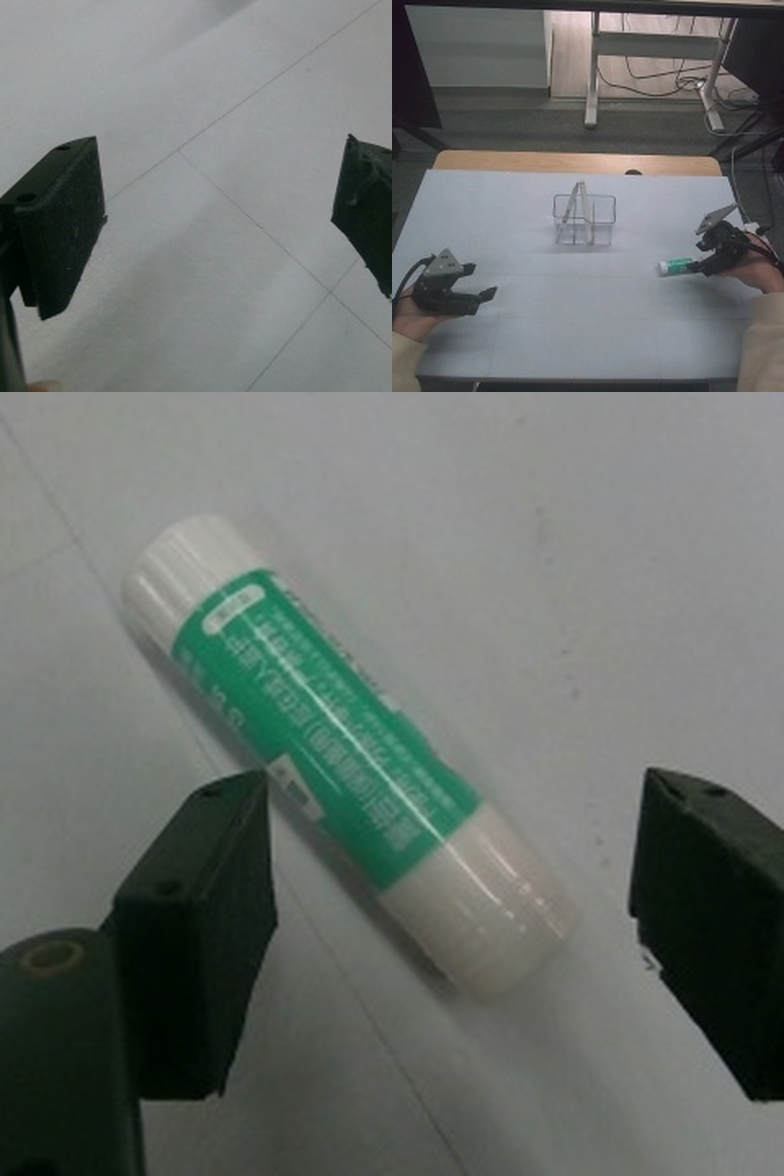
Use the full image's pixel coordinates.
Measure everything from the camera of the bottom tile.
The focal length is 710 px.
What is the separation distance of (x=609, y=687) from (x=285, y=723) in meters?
0.07

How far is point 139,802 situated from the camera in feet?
0.46

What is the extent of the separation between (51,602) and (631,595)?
121mm

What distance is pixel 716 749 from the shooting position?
0.484ft

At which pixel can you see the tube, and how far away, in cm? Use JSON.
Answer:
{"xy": [347, 762], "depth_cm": 11.7}

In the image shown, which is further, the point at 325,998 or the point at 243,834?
the point at 325,998

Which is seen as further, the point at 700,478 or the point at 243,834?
the point at 700,478

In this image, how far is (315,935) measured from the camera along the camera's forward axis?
0.450 feet

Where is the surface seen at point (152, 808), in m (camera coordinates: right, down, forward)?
(-0.047, 0.005, 0.139)

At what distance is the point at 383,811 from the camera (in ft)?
0.38

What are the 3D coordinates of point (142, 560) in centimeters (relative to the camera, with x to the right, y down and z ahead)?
(-4.3, -3.8, 12.1)

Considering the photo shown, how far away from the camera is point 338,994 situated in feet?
0.45

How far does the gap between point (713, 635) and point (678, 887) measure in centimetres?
8.3

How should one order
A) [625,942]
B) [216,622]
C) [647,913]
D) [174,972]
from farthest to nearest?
[625,942] > [216,622] > [647,913] > [174,972]

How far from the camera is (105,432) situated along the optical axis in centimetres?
14.9

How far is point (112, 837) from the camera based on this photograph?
0.450 feet

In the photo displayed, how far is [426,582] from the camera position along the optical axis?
0.15 meters

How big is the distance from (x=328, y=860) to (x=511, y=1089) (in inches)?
2.21
